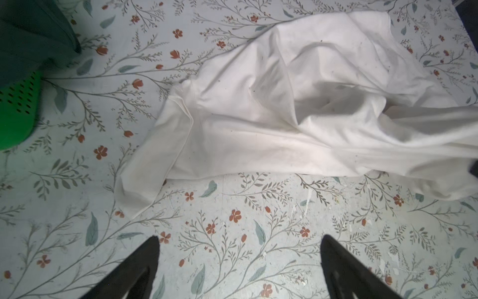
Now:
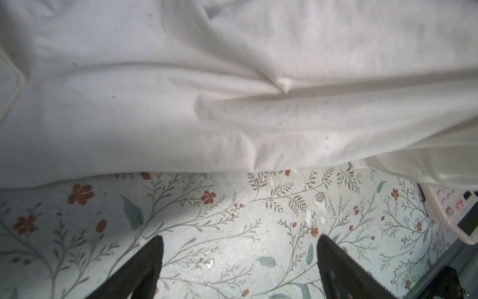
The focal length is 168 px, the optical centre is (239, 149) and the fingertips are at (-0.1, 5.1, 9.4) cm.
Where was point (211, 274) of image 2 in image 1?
[305, 290]
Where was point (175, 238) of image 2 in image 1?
[283, 257]
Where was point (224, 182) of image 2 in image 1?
[315, 223]
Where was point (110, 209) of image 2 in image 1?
[248, 228]
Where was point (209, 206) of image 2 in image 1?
[305, 238]
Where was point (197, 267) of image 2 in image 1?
[296, 282]
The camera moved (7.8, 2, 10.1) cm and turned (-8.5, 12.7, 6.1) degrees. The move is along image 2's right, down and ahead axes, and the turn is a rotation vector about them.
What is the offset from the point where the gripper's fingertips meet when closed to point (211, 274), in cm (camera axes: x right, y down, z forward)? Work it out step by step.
Match in image 1: (305, 290)
Lens distortion: small
Without the rotation = (305, 290) rotated by (8.5, -12.7, -6.1) degrees = (272, 241)
Shift in x = 272 - 211 = 61 px
Pixels from centre = 272 - 239 = 33 px
Depth = (focal length × move right - pixels from centre × move ahead) / shift = (168 × 7.8 - 33 × 10.1) / 61 = (1310.4 - 333.3) / 61 = 977.1 / 61 = 16.0 cm
Right of the camera ≈ -2.6 cm
Down from the camera ≈ 11.1 cm
From the fingertips = (right, down, depth) - fingertips = (-2.6, 11.1, 16.0) - (-0.1, 5.1, 9.4) = (-2.5, 6.0, 6.6) cm
Between the fingers? no
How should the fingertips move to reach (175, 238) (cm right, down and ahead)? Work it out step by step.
Match in image 1: (283, 257)
Lens distortion: small
Without the rotation = (283, 257) rotated by (8.5, -12.7, -6.1) degrees = (252, 219)
Shift in x = 252 - 175 = 77 px
Pixels from centre = 252 - 239 = 13 px
Depth = (focal length × move right - pixels from centre × move ahead) / shift = (168 × 7.8 - 13 × 10.1) / 77 = (1310.4 - 131.3) / 77 = 1179.1 / 77 = 15.3 cm
Right of the camera ≈ -5.9 cm
Down from the camera ≈ 7.6 cm
From the fingertips = (right, down, depth) - fingertips = (-5.9, 7.6, 15.3) - (-0.1, 5.1, 9.4) = (-5.8, 2.5, 5.9) cm
Between the fingers? no
